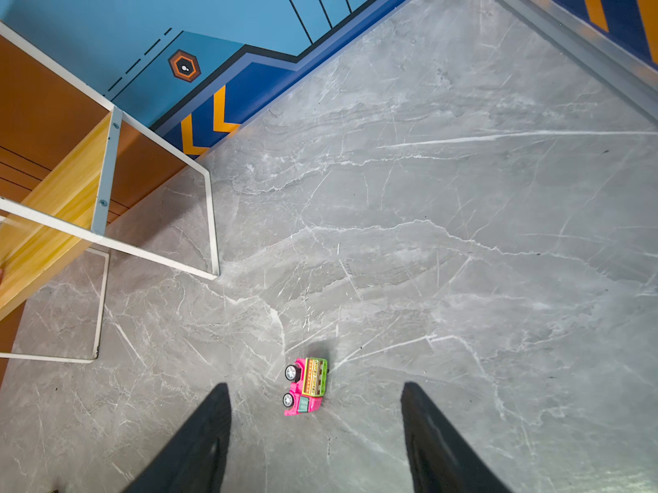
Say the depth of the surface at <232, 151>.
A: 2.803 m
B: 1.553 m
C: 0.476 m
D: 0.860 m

C: 0.476 m

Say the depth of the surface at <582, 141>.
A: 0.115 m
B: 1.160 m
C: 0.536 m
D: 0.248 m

D: 0.248 m

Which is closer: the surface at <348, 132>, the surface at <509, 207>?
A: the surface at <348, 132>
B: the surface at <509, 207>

B: the surface at <509, 207>

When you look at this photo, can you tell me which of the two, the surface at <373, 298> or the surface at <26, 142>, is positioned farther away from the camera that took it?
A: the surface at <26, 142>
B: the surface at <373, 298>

A: the surface at <26, 142>

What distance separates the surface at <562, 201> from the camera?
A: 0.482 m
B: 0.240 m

B: 0.240 m

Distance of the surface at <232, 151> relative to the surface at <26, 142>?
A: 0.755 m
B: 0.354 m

B: 0.354 m

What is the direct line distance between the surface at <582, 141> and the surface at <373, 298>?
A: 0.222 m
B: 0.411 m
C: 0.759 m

A: 0.222 m

